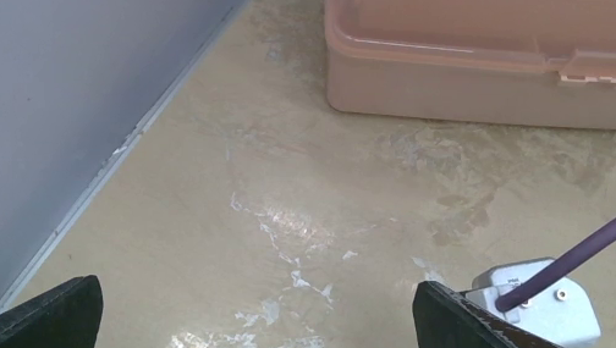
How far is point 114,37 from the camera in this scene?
0.432 m

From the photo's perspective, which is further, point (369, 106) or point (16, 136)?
point (369, 106)

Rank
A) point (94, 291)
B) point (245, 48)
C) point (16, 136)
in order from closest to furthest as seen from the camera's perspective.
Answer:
point (94, 291), point (16, 136), point (245, 48)

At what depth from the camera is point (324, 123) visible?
1.654 feet

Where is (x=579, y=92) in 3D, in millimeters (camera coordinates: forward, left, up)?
(451, -225, 67)

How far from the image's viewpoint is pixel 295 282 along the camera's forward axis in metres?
0.436

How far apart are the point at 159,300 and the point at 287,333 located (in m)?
0.108

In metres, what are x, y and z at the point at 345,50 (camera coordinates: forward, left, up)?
(0.406, -0.027, 0.093)

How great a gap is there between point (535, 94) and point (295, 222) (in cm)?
23.0

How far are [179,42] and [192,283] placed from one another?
0.766ft

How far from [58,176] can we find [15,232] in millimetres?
57

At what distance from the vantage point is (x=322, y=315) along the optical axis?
1.399 feet

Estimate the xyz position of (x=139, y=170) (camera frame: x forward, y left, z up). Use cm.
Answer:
(46.8, 15.2, 0.3)

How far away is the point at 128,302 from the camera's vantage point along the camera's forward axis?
1.367ft

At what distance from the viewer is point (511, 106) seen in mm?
480

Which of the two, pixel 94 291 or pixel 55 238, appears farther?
pixel 55 238

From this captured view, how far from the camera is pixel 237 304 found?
0.424 metres

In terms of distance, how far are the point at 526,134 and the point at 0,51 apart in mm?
450

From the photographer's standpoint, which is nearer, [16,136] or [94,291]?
[94,291]

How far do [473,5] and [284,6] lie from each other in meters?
0.236

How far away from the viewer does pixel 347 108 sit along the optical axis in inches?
19.55

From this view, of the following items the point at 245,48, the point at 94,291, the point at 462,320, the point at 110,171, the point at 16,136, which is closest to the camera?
the point at 462,320

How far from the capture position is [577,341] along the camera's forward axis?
0.820 ft
